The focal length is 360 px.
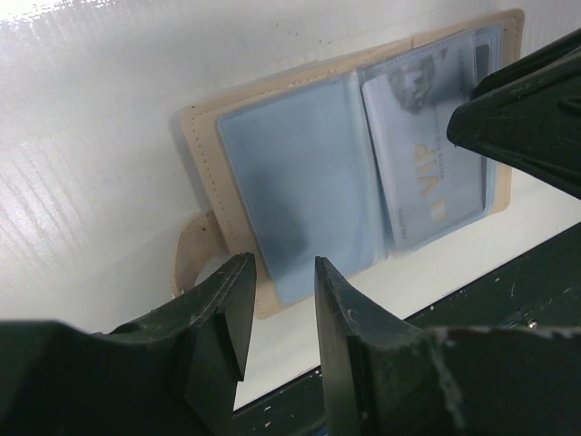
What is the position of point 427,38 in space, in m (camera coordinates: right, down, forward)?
(0.056, -0.078, 0.150)

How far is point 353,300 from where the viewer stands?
0.306ft

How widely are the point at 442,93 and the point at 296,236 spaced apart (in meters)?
0.09

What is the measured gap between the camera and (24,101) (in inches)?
4.26

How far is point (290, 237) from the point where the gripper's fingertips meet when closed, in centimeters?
1.5

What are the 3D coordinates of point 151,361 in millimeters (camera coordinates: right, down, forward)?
(-20, 19, 48)

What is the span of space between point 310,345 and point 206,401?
0.456 ft

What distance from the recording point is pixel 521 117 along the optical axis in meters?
0.11

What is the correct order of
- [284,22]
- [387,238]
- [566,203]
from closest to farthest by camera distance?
[284,22], [387,238], [566,203]

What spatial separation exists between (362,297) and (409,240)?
9.8 centimetres

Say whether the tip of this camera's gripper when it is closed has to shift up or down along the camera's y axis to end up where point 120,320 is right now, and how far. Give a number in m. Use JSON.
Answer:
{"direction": "down", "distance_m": 0.026}

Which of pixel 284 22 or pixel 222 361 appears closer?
pixel 222 361

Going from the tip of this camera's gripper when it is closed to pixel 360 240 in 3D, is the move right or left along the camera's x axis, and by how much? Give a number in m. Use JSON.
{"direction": "right", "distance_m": 0.037}

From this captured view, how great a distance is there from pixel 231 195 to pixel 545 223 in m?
0.22

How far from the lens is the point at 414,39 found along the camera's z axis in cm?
14.8

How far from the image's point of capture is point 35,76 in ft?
0.35

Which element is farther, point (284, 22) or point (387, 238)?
point (387, 238)

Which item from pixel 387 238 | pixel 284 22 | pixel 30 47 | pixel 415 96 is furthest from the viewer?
pixel 387 238

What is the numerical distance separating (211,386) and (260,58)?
10.9 cm

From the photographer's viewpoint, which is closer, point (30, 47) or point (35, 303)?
point (30, 47)

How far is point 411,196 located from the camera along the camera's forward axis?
0.17 m

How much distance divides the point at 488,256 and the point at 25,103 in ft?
0.83

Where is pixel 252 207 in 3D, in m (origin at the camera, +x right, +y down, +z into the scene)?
(-0.017, -0.006, 0.148)

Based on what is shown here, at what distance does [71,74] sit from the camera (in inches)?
4.33

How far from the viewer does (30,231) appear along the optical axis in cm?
12.4

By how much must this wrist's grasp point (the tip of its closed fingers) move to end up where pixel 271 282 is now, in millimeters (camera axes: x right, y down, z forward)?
(-6, 12, 19)

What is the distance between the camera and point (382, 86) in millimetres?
146
